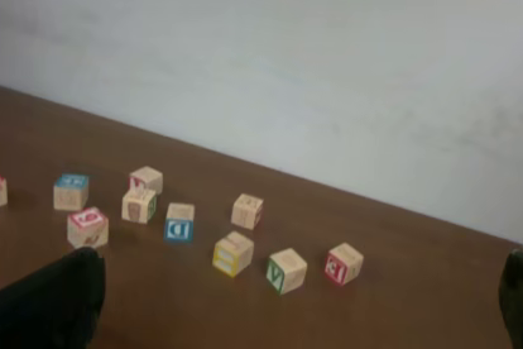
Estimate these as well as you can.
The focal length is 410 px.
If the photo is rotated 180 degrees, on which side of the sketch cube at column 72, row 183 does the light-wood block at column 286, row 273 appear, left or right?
left

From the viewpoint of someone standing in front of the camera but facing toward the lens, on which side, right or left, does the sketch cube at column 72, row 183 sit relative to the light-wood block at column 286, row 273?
right

